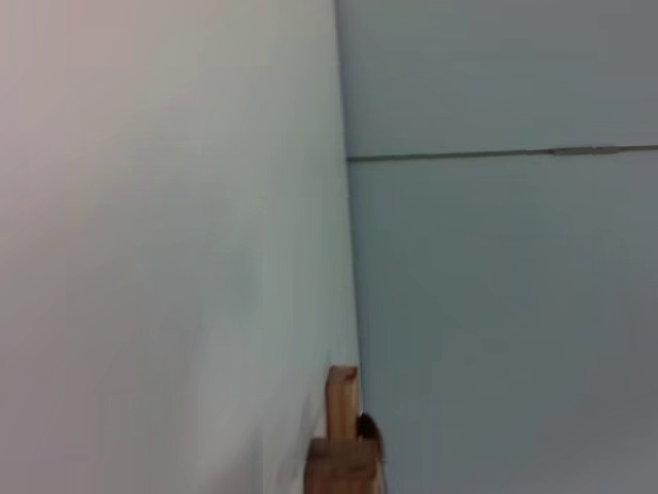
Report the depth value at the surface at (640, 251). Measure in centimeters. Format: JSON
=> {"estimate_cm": 48}
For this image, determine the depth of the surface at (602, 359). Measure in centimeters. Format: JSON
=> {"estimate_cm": 52}
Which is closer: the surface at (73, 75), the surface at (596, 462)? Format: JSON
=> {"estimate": "surface at (73, 75)"}
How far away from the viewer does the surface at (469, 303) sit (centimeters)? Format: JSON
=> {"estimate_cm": 52}
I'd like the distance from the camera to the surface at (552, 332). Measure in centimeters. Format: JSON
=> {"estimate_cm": 51}
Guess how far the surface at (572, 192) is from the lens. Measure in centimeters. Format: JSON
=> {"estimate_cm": 47}
